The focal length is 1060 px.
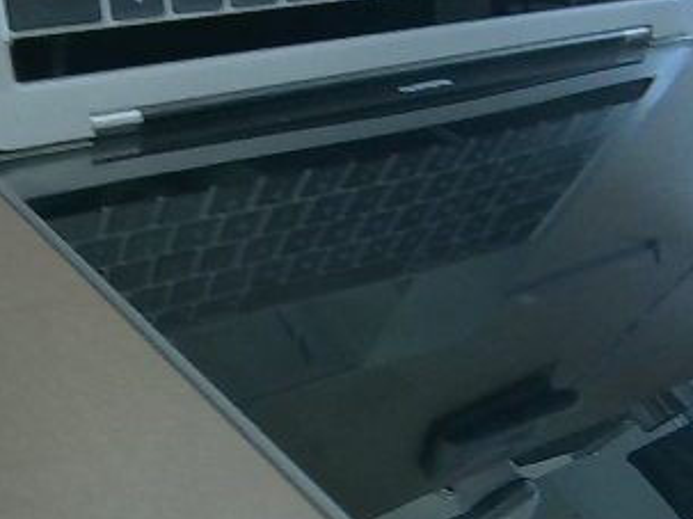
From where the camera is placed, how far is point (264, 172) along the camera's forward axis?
0.928 ft

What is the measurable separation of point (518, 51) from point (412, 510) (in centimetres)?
24.4

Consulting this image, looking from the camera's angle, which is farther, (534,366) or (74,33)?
(74,33)

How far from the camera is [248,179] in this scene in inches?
10.92

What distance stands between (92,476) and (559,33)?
0.738 ft

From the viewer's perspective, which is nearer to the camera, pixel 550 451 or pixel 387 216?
pixel 550 451

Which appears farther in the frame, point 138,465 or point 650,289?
point 138,465

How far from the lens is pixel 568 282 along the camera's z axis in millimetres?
247

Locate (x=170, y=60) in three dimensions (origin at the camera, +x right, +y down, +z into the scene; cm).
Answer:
(-4.8, -5.4, 29.3)

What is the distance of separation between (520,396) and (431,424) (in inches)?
0.85

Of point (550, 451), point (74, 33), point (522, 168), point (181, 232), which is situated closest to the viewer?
point (550, 451)

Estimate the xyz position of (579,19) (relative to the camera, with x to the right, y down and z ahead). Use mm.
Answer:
(83, -85, 398)

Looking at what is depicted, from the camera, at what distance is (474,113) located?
1.118ft

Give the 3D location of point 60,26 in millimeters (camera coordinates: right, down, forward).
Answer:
(-73, -59, 272)

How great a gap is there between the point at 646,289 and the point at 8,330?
6.38 inches

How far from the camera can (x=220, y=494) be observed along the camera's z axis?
0.33 m

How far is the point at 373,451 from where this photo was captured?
0.600 feet

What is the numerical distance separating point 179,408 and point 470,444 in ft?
0.49

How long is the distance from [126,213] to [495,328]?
0.298 feet

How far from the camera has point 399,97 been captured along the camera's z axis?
0.34 meters

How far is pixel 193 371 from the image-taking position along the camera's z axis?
19.7cm

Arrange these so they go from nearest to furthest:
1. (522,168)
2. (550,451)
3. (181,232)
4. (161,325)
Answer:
1. (550,451)
2. (161,325)
3. (181,232)
4. (522,168)

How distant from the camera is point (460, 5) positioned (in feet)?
1.18
